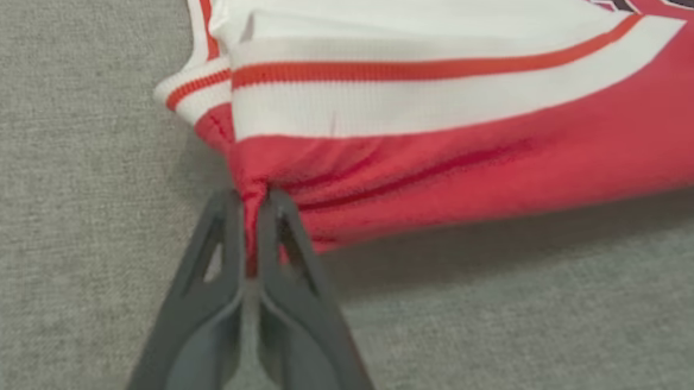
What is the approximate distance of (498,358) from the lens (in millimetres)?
144

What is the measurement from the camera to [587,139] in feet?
0.524

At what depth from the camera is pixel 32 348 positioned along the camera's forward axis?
114 mm

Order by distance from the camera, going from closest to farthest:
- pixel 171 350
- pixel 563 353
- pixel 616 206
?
1. pixel 171 350
2. pixel 563 353
3. pixel 616 206

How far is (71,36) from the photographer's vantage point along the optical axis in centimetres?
17.9

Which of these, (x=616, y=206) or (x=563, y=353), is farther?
(x=616, y=206)

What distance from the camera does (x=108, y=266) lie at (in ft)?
0.426

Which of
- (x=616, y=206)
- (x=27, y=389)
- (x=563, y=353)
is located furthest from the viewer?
(x=616, y=206)

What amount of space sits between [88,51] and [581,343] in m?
0.162

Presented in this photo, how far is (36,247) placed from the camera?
0.419 ft

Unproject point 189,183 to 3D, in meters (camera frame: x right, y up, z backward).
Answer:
(-0.042, 0.003, -0.151)

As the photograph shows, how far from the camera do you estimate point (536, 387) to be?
142mm

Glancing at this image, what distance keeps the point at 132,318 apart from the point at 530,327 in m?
0.094

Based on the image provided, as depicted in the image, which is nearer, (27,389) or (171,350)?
(171,350)

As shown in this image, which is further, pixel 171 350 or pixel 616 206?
pixel 616 206

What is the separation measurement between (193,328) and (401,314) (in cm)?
8.0

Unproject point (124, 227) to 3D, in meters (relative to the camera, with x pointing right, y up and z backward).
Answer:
(-0.055, -0.008, -0.137)

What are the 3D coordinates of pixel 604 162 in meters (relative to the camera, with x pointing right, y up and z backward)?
(0.063, 0.008, -0.159)

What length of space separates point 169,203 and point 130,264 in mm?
20

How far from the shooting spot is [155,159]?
153 mm

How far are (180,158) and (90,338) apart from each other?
5.6cm

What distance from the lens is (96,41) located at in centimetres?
18.0

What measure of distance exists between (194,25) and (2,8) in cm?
6.7
